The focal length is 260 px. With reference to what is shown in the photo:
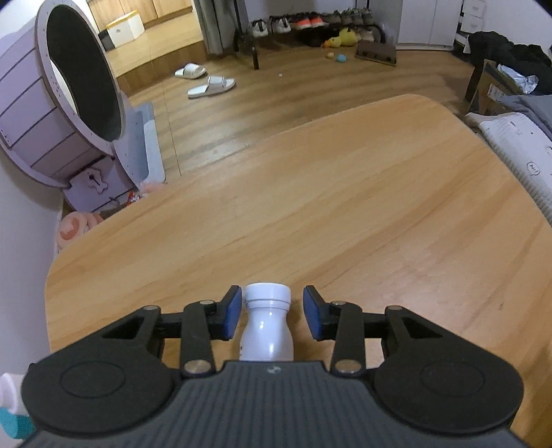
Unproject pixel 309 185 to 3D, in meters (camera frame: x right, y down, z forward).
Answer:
(0.033, -0.042, 0.229)

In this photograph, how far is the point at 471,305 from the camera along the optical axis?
160 mm

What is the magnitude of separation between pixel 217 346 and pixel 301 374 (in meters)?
0.13

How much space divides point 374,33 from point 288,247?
6.582 ft

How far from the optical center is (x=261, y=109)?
1.11 meters

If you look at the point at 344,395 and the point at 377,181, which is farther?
the point at 377,181

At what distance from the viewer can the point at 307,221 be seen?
21.2cm

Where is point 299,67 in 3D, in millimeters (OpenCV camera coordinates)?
(156, -979, 1297)

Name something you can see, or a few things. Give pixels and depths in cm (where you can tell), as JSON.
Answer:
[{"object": "purple cat wheel", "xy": [68, 99]}, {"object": "wooden table", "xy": [344, 214], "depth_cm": 21.2}, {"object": "bed", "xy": [518, 138]}, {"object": "small white bottle", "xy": [267, 327], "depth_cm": 14.1}]

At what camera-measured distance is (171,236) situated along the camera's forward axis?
0.22m

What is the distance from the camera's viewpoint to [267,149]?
0.26m

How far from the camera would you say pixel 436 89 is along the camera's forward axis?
3.843ft

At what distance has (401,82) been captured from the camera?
3.915 ft

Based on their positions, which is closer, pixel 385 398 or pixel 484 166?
pixel 385 398

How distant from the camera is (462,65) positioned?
1374 mm

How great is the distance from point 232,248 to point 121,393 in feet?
0.53

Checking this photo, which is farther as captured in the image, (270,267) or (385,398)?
(270,267)

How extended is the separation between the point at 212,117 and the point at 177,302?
3.709ft
